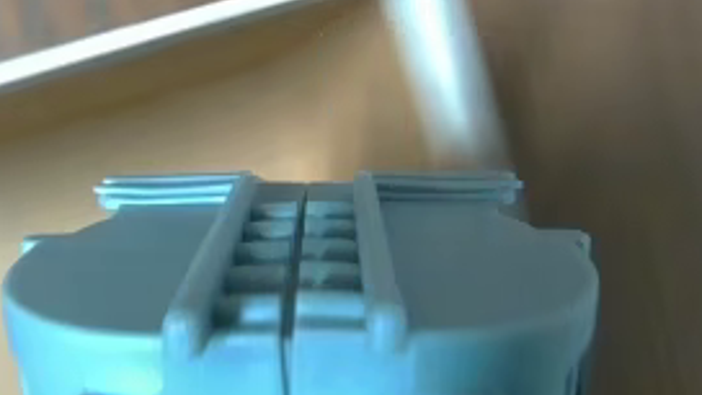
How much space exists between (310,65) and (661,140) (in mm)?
112

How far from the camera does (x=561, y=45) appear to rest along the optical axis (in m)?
0.244

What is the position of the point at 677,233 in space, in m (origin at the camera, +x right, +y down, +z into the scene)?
(0.098, 0.011, 0.258)

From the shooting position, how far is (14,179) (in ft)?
0.654

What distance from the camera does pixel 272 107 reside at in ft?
0.699

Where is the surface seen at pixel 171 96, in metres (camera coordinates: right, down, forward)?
(-0.044, -0.025, 0.206)

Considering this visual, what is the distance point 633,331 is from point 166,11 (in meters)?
0.164

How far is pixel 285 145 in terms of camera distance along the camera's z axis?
21.5 cm

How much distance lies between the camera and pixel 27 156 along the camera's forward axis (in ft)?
0.654

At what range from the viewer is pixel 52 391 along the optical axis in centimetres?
5.9

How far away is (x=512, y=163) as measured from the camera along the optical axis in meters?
0.239

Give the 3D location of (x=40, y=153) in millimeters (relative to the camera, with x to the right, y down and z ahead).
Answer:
(-75, -10, 199)

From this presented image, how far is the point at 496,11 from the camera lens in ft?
0.779

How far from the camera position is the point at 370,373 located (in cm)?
5.7
